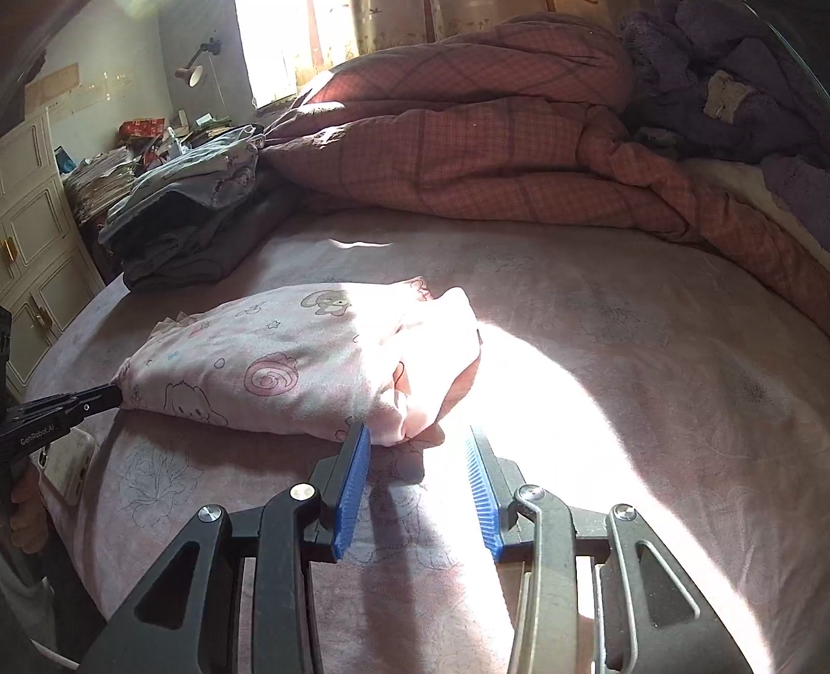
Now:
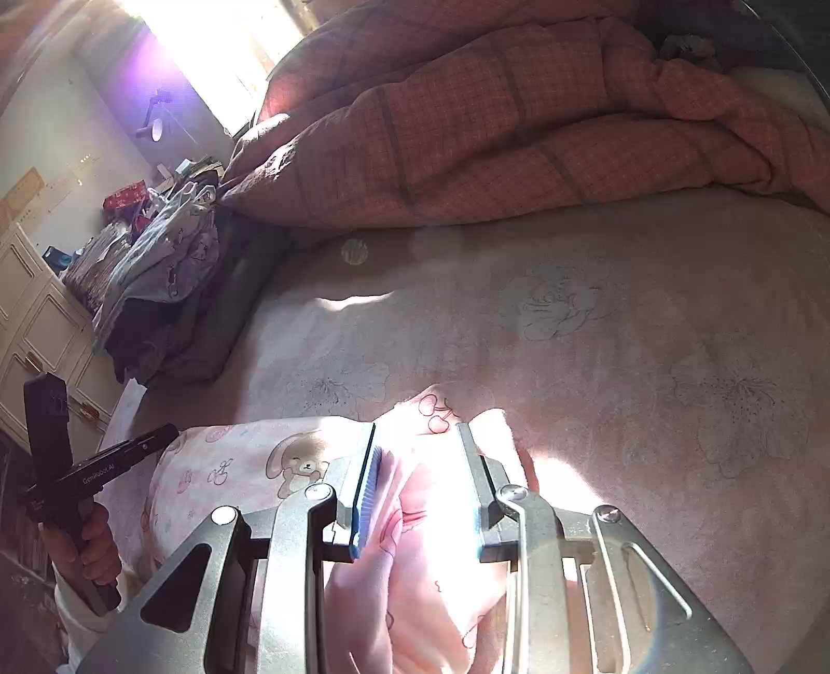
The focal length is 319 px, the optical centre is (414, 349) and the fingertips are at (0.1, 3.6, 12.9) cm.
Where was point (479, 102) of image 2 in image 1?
[486, 141]
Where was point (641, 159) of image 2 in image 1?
[583, 201]
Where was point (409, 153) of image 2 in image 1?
[427, 160]
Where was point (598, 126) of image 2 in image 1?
[563, 176]
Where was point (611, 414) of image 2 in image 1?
[525, 305]
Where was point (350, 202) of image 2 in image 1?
[376, 180]
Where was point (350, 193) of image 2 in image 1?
[378, 174]
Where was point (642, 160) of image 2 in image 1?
[583, 202]
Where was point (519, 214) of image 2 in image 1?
[489, 218]
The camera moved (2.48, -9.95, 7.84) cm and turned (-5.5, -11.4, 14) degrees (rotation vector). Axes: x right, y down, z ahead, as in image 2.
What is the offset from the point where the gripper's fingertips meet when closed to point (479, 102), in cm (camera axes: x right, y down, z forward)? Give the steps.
In image 1: (486, 141)
Lens distortion: too large to triangulate
Estimated depth ≈ 19.3 cm
Right of the camera ≈ 5.1 cm
Down from the camera ≈ -19.7 cm
From the fingertips = (right, down, depth) - fingertips = (5.1, -19.7, 19.3) - (0.1, 3.6, 12.9) = (5.0, -23.3, 6.4) cm
If I closed now, would that point be between the fingertips? no
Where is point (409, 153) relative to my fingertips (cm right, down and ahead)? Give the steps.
In image 1: (427, 160)
Lens distortion: too large to triangulate
Estimated depth ≈ 23.1 cm
Right of the camera ≈ -0.5 cm
Down from the camera ≈ -16.5 cm
From the fingertips = (right, down, depth) - fingertips = (-0.5, -16.5, 23.1) - (0.1, 3.6, 12.9) = (-0.6, -20.1, 10.2) cm
If I closed now, would that point be between the fingertips? no
